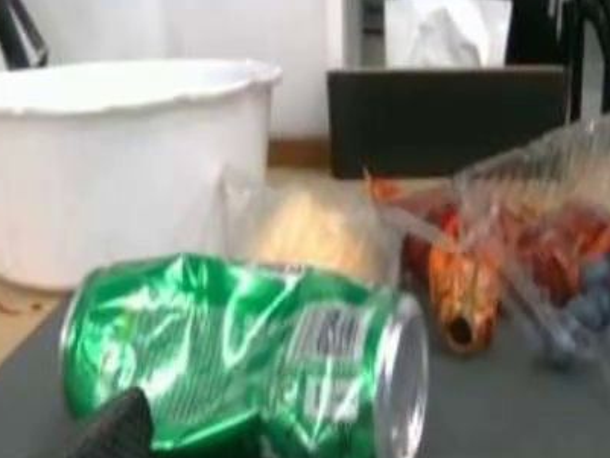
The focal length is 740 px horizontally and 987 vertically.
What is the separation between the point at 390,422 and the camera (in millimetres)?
264

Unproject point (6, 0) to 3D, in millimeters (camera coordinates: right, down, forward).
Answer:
(-261, -149, 703)

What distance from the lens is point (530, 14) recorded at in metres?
2.450

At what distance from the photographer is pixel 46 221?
0.459 metres

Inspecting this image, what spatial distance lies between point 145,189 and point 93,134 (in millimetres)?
38

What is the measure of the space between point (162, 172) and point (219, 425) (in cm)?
20.2

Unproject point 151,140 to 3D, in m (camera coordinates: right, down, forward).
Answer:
(-0.088, -0.037, 0.449)

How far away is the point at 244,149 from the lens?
1.624ft

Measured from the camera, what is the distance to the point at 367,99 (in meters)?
0.697

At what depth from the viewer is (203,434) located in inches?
11.07

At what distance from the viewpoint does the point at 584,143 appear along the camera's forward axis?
44.7cm

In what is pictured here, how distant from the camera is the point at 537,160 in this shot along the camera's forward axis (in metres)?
0.418

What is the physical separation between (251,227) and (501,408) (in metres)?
0.151

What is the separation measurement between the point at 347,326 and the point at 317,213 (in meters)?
0.134

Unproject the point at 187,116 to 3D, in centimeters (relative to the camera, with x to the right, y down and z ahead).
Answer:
(-6.8, -4.9, 45.5)

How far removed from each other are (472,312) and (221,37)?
1.608 ft

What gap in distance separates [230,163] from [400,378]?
0.749 ft

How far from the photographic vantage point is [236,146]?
1.599ft
